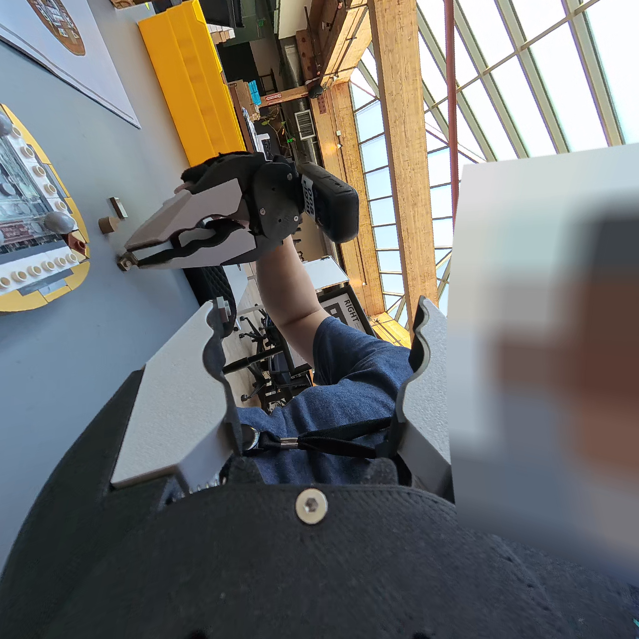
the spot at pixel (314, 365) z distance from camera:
45.9 cm.
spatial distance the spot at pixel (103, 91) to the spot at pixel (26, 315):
25.9 cm.
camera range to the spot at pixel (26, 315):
12.4 cm.
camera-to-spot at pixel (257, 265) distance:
40.7 cm.
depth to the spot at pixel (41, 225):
12.4 cm.
